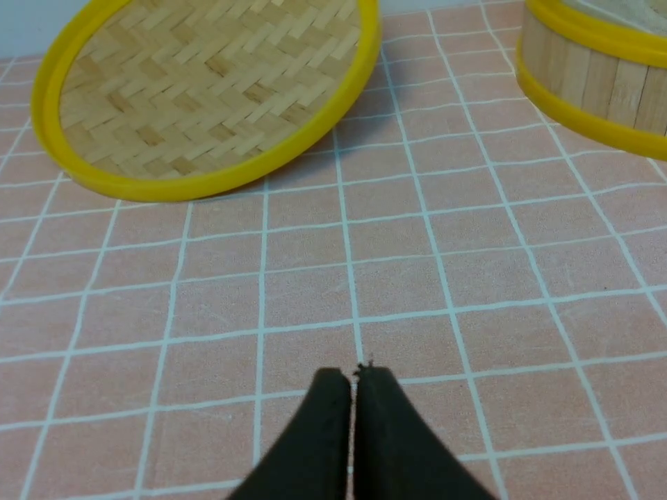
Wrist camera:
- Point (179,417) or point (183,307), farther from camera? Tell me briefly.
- Point (183,307) is more distant.
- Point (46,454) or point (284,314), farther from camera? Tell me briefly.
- Point (284,314) is more distant.
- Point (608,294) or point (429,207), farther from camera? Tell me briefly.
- Point (429,207) is more distant.
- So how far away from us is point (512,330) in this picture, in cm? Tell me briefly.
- Somewhere near 29.6 cm.
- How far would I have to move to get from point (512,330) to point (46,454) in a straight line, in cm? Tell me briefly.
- About 21.5 cm, straight-line.
